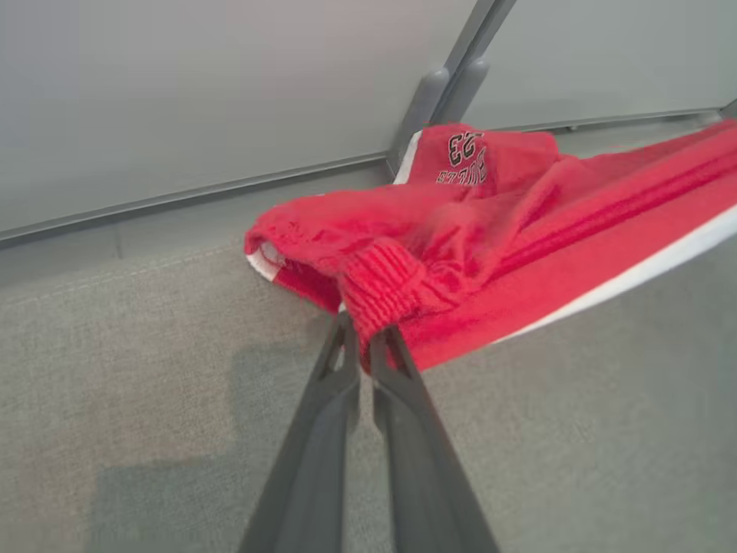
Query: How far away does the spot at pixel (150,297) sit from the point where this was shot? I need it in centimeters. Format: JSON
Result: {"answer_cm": 20.6}
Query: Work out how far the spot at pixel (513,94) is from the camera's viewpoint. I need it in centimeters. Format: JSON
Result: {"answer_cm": 60.4}
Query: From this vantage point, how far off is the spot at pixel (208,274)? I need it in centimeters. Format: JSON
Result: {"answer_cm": 21.7}
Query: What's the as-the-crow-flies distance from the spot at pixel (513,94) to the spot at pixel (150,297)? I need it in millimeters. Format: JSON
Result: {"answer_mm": 617}
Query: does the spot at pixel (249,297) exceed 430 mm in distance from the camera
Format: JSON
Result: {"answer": false}
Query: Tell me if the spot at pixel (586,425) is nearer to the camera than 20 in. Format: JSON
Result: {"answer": true}
